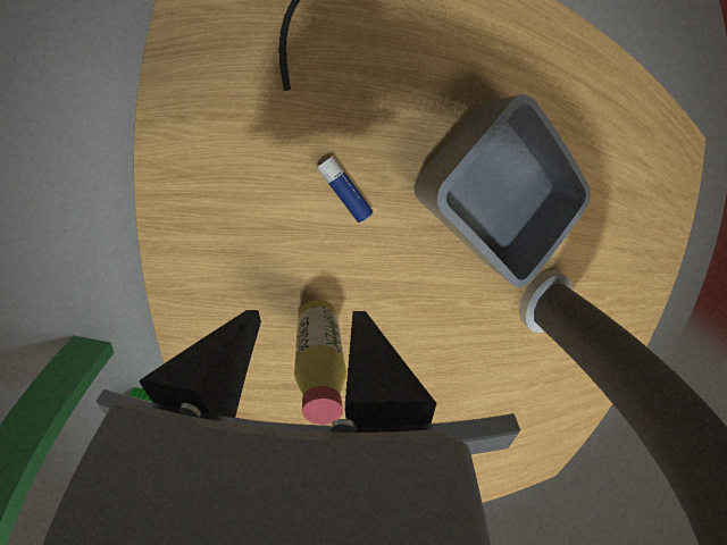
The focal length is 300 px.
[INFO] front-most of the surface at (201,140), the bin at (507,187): The surface at (201,140)
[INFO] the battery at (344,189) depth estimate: 25.8 centimetres
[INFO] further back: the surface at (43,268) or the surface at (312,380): The surface at (43,268)
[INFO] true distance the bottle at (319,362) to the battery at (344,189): 14.9 centimetres
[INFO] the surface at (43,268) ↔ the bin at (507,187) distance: 197.8 centimetres
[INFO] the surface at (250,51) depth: 20.9 centimetres
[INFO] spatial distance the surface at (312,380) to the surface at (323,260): 12.8 centimetres
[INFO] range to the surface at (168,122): 22.0 centimetres
